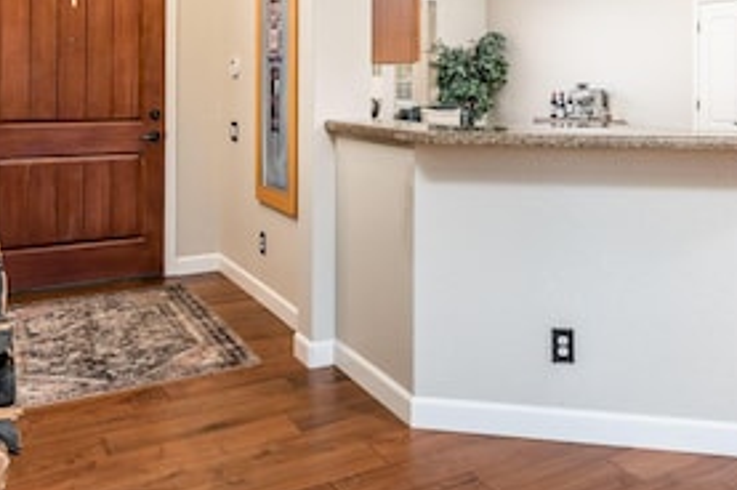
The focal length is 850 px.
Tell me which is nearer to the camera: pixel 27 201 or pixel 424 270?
pixel 424 270

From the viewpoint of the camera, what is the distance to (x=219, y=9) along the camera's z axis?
5.19 meters

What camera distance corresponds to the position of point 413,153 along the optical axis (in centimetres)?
289

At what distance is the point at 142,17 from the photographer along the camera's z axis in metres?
5.08

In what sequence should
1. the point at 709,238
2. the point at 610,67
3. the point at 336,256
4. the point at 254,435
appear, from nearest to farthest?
the point at 709,238, the point at 254,435, the point at 336,256, the point at 610,67

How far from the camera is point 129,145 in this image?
5167 millimetres

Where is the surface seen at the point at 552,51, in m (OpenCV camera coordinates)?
(1.86, -1.95, 8.28)

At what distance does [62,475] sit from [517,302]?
1456mm

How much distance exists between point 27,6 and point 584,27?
16.2ft

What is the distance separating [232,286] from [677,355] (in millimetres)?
2986

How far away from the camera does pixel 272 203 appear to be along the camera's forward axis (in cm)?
437

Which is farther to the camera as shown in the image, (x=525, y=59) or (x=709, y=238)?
(x=525, y=59)

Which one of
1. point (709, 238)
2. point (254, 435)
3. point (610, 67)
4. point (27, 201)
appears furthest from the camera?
point (610, 67)

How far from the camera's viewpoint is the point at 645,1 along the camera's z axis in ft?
23.1

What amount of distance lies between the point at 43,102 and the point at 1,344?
3494 millimetres

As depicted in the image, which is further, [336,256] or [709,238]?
[336,256]

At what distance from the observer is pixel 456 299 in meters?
2.90

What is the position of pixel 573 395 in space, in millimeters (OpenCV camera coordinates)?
(680, 490, 2798)

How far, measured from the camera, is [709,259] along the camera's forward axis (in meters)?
2.55

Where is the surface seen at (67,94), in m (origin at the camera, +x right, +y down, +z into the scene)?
(-1.62, -0.86, 5.01)

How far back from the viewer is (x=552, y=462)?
2.66m

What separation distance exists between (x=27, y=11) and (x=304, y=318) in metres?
2.49

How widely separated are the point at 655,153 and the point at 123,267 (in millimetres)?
3559
